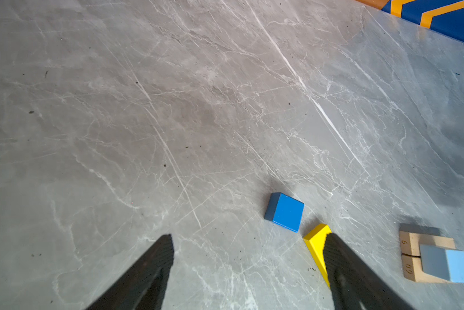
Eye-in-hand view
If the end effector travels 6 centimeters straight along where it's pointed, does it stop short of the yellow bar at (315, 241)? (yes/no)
Yes

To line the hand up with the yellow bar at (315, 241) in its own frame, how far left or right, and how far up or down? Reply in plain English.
The alignment correction needed for the yellow bar at (315, 241) in the gripper frame is 0.076 meters to the right and 0.109 meters down.

